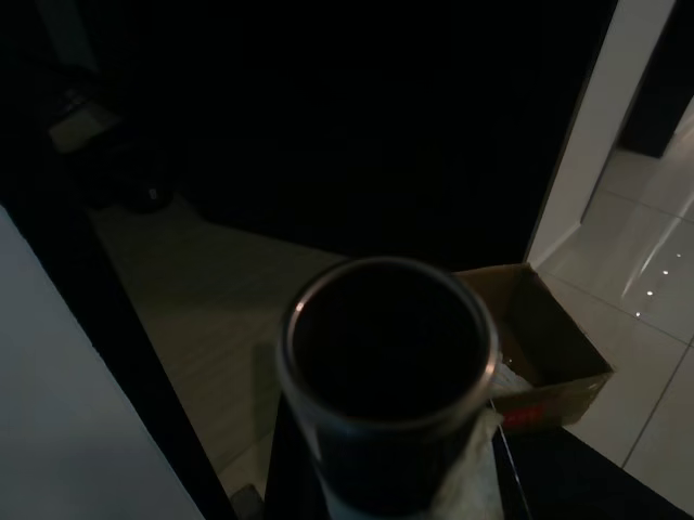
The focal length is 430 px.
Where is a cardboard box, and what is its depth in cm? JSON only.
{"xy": [526, 300], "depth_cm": 89.7}
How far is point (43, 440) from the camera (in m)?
0.284
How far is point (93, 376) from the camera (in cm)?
28.9
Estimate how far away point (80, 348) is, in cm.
27.2
